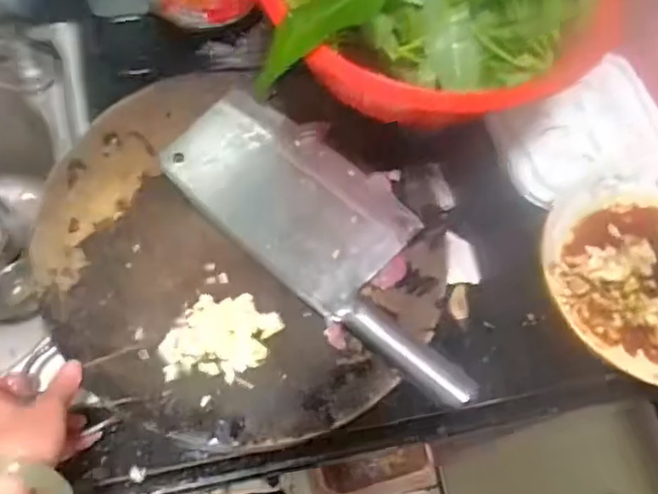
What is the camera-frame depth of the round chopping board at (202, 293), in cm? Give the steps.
Opposite edges: (122, 98), (297, 443)
Actual size parallel to the image plane: about 31.6 cm
Size in the image = sqrt((297 - 122)^2 + (443 - 98)^2) = 387 px
Focal length: about 640 px
Depth = focal length * actual size / size in the image = 640 * 31.6 / 387 = 52.3 cm
